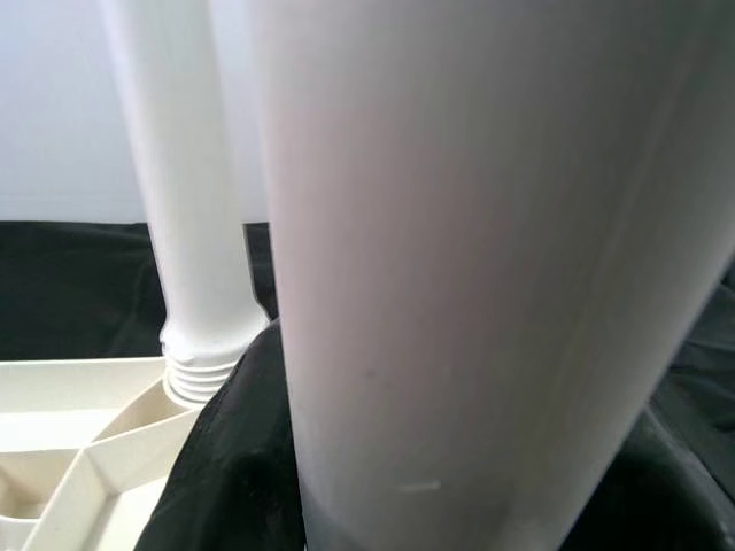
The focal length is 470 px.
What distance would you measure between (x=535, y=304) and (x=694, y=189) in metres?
0.019

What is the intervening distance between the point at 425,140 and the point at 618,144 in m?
0.018

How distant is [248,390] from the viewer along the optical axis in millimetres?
64

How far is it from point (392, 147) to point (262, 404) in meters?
0.038

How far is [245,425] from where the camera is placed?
0.197ft

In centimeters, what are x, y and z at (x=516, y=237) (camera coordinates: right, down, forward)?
(1.5, -0.3, 4.8)

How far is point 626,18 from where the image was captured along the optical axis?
0.040 m

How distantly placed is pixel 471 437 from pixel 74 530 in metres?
0.196

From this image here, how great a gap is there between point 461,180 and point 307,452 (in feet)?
0.130

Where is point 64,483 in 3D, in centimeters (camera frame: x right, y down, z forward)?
(-12.1, 8.6, 18.5)

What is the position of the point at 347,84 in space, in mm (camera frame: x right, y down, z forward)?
(-2, -18, 46)

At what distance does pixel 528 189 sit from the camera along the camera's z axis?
0.046 m

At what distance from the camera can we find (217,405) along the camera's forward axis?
63 millimetres

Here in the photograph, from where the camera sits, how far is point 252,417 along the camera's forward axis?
61 millimetres

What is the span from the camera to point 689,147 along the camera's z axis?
4.4 centimetres

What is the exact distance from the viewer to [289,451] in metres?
0.060

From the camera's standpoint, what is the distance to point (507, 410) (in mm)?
57

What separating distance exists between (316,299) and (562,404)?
0.033 meters
